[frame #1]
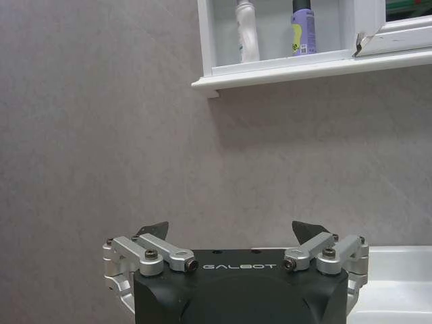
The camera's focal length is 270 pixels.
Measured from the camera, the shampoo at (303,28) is 20 inches away.
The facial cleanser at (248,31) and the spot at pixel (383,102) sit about 13 inches from each other.
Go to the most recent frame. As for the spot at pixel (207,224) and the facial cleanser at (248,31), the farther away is the spot at pixel (207,224).
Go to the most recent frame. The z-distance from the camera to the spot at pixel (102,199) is 28 inches.
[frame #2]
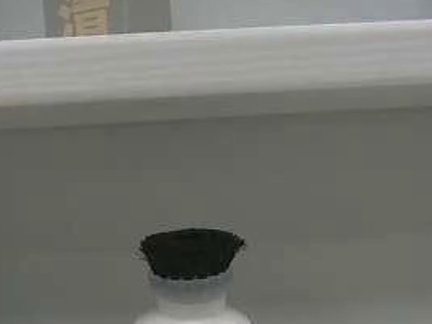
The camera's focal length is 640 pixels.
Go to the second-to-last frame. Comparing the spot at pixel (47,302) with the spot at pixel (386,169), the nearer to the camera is the spot at pixel (386,169).
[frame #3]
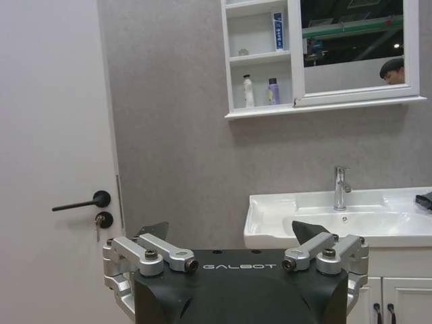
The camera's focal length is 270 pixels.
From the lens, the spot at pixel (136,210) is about 55 inches away.
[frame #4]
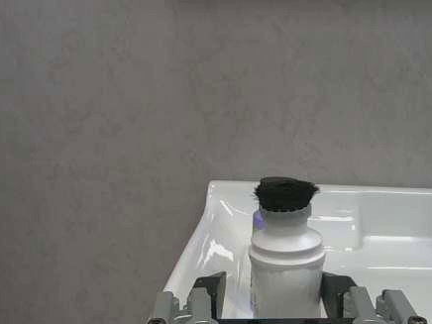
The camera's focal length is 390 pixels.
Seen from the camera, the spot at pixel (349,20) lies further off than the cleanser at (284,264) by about 13 inches.
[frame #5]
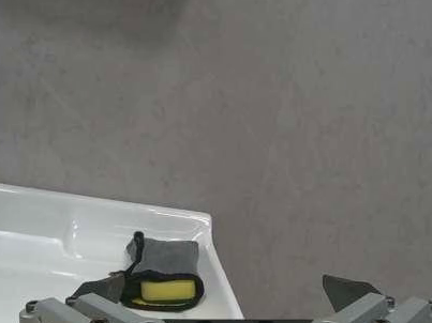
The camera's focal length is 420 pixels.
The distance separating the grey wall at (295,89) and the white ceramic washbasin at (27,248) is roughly 19 inches.
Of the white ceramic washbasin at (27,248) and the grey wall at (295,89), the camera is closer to the white ceramic washbasin.
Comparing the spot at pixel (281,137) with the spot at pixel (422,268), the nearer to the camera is the spot at pixel (281,137).
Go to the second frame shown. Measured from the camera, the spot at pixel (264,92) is 7 inches away.
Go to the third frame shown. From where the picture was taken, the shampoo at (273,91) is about 46 inches away.
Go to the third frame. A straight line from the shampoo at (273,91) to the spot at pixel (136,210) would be 36 inches long.
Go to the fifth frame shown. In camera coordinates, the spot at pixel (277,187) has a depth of 28 inches.
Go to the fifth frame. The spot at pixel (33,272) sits 21 inches from the camera.
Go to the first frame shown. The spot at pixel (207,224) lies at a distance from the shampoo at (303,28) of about 19 inches.
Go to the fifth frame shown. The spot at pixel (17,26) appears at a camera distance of 23 inches.
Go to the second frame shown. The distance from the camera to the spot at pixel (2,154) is 10 inches.
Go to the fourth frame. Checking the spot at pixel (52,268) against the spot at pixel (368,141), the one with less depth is the spot at pixel (368,141).
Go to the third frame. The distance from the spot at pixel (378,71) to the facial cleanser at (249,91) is 21 inches.
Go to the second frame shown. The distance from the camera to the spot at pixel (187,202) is 10 inches.
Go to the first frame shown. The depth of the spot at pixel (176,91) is 25 inches.
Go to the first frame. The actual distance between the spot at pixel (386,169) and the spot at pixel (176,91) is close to 20 inches.
